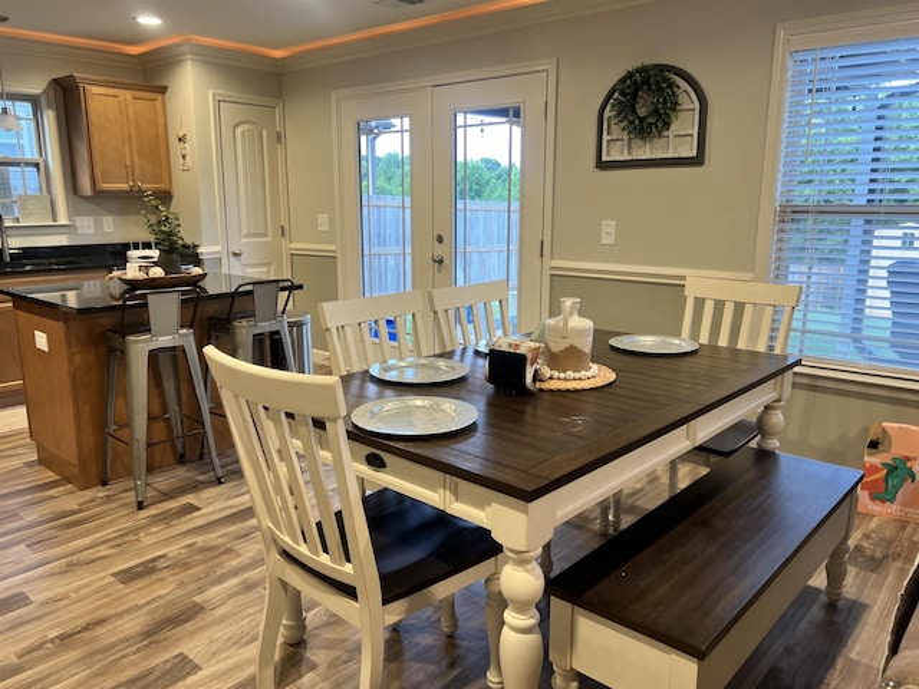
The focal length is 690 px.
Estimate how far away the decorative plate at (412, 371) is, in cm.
208.4
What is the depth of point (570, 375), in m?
2.01
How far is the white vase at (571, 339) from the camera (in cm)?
200.6
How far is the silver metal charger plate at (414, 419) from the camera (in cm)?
168.9
